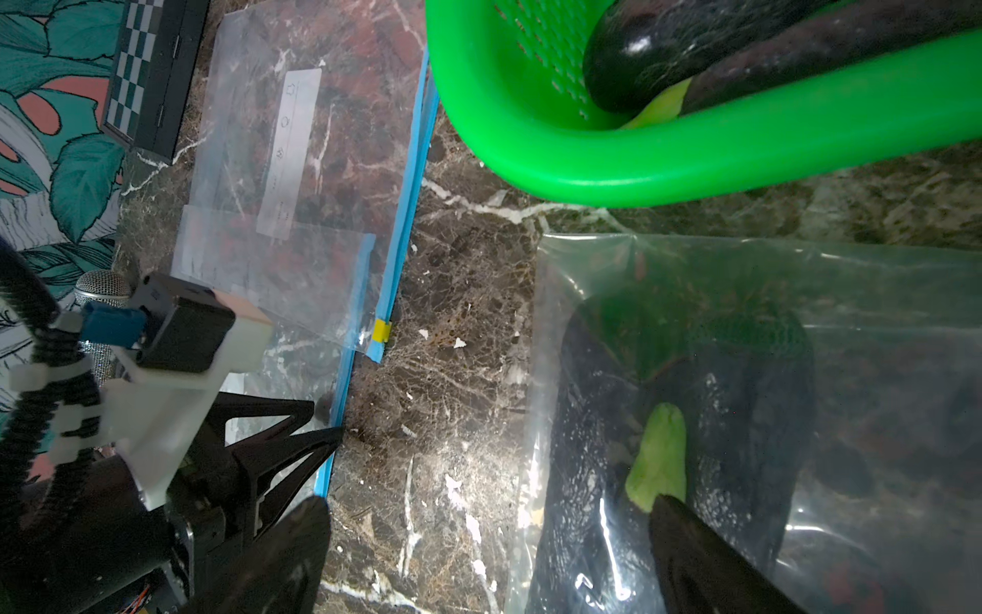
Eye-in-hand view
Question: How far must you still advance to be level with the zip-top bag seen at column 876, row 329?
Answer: 4.9 cm.

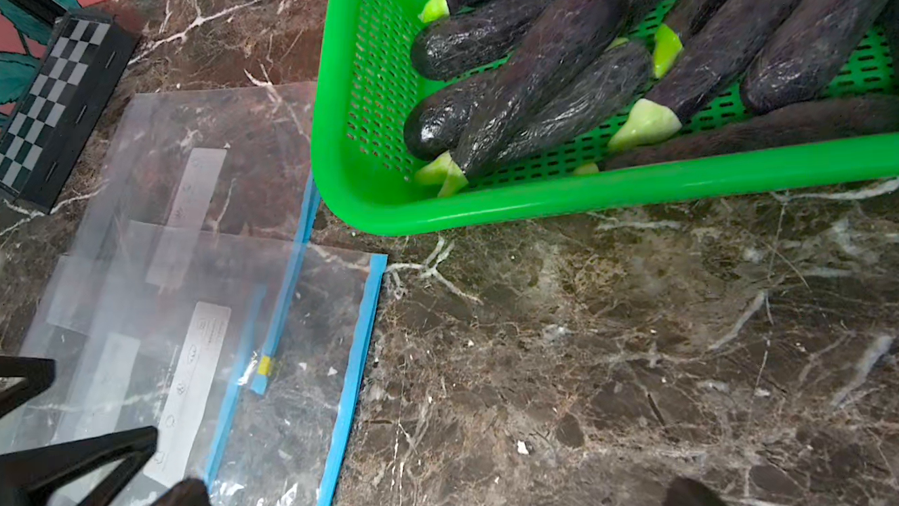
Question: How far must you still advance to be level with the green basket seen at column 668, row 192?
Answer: 12.4 cm.

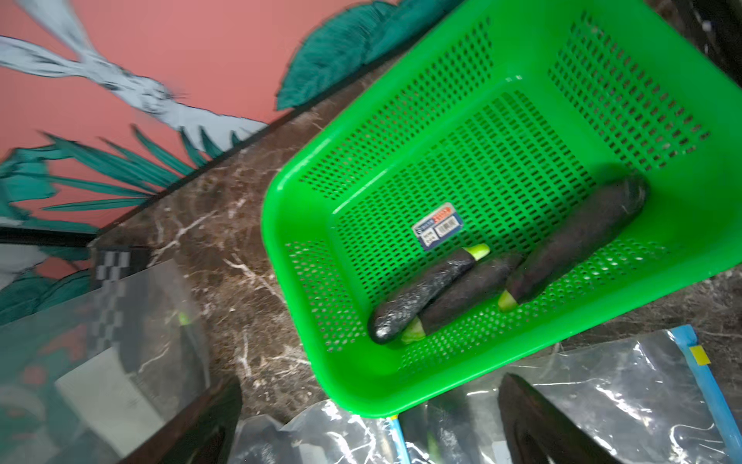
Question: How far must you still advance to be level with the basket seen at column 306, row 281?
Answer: 18.7 cm.

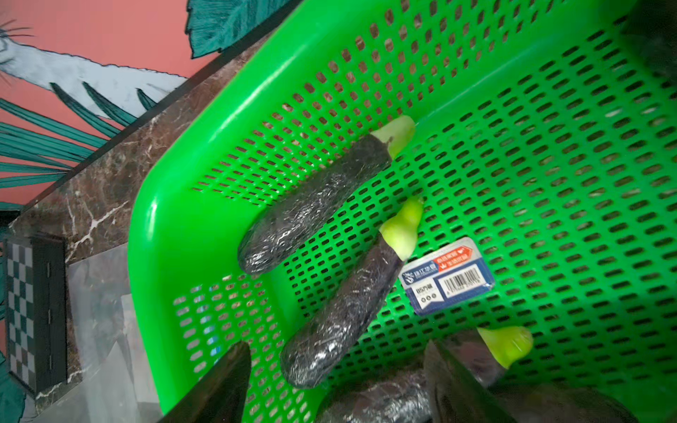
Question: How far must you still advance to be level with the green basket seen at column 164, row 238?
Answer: 6.7 cm.

